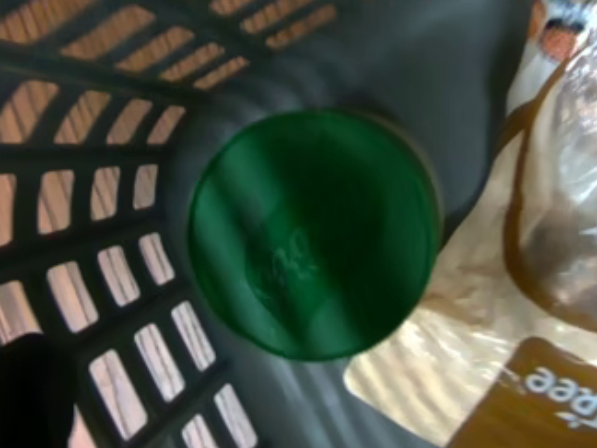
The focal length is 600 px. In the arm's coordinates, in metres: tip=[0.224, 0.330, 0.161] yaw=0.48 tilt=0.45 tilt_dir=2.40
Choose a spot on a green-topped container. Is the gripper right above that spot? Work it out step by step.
Green-topped container: at (316, 207)
Going straight down, the gripper lands at: (377, 285)
Error right in the picture ≈ -0.016 m
Error up in the picture ≈ 0.019 m
Picture right, in the arm's axes = (cos(yaw), sin(yaw)) = (cos(0.48), sin(0.48)) = (0.887, 0.462)
Picture up, in the arm's axes = (-sin(yaw), cos(yaw)) = (-0.462, 0.887)
Move = error right × picture right + error up × picture up = -0.016 × (0.887, 0.462) + 0.019 × (-0.462, 0.887) = (-0.023, 0.009) m
Target = tip + move = (0.224, 0.330) + (-0.023, 0.009) = (0.201, 0.339) m
Length of the move = √((-0.023)² + 0.009²) = 0.025 m
Lined up (within 0.02 m)? 0.025 ≥ 0.02, so no
